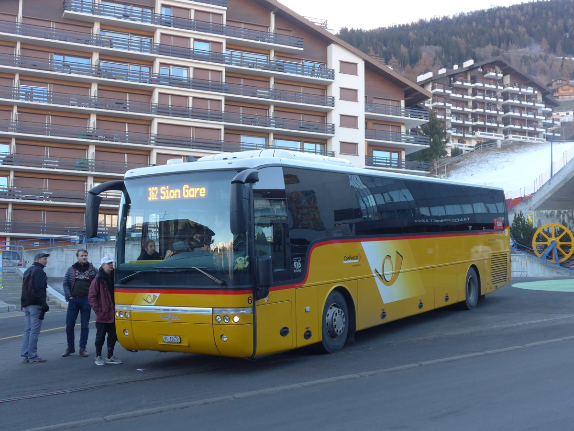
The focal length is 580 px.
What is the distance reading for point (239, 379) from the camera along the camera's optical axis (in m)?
8.15

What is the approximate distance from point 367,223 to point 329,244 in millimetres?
1500

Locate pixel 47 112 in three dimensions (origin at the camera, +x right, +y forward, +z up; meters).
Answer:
(-17.66, 42.75, 7.55)

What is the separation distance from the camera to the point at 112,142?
4303 cm

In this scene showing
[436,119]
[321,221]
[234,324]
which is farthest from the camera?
[436,119]

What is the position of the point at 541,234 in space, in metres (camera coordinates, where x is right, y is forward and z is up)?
(15.44, 35.28, -1.18)

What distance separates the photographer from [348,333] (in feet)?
34.8

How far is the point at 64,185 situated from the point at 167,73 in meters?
11.4

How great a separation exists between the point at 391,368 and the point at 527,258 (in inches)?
1108

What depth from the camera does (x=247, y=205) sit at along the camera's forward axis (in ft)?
26.6

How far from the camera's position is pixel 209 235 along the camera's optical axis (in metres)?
8.31

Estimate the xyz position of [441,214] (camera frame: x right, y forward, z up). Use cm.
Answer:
(382, 1437, 2)

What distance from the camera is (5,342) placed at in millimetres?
12625

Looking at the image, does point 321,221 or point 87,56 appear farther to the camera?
point 87,56

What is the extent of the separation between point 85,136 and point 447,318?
116 feet

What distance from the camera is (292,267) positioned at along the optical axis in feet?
29.6

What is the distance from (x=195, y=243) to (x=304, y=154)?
309 cm

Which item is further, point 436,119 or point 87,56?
point 436,119

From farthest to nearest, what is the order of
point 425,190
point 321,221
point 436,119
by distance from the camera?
point 436,119, point 425,190, point 321,221

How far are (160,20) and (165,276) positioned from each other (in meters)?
39.7

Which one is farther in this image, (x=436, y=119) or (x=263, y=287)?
(x=436, y=119)

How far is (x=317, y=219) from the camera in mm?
9750

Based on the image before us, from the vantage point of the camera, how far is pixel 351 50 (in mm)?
50969
